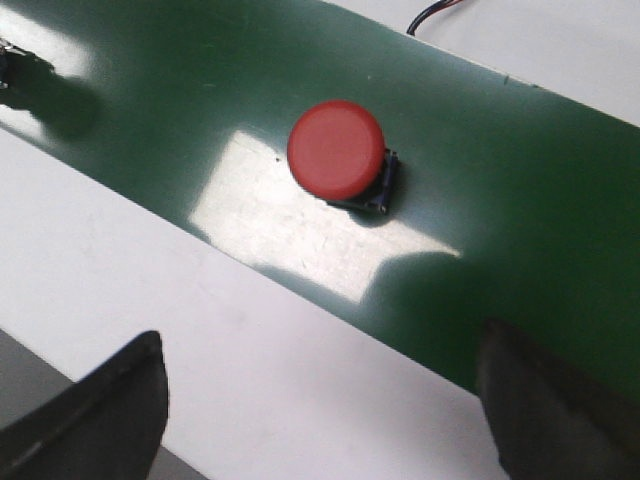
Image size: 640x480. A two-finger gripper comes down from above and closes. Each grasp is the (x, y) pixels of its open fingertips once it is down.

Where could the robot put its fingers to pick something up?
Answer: [[295, 212], [402, 117]]

